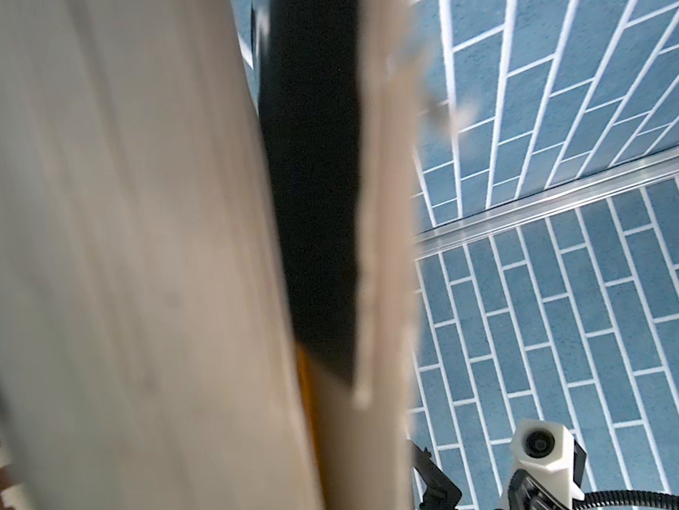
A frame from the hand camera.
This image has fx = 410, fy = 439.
Question: What is the distance between the camera and the spot at pixel x=622, y=73? Answer in inches.
Answer: 17.3

Question: Is the spot at pixel x=584, y=211 less than 46 in from the camera? Write 1 for yes and 0 for no.
Answer: 1

Question: In this picture, how far from the camera is the spot at pixel x=419, y=371? Answer in inches.
Answer: 28.4

Question: For this image, determine the depth of the spot at pixel x=500, y=144. Answer in inches.
Answer: 20.2

Question: For this photo, is the spot at pixel x=535, y=498 or the spot at pixel x=465, y=96 closer to the camera?
Answer: spot at pixel x=535, y=498

Question: Does the spot at pixel x=673, y=292 lie beyond 41 in of the camera? Write 1 for yes and 0 for no.
Answer: 0

Question: The spot at pixel x=500, y=144 from the spot at pixel x=622, y=73, distance? Answer in inches.
Answer: 4.5

Question: Estimate the real-world distance between the spot at pixel x=584, y=211 and the spot at pixel x=673, y=292. Answer in inches.
Answer: 6.2

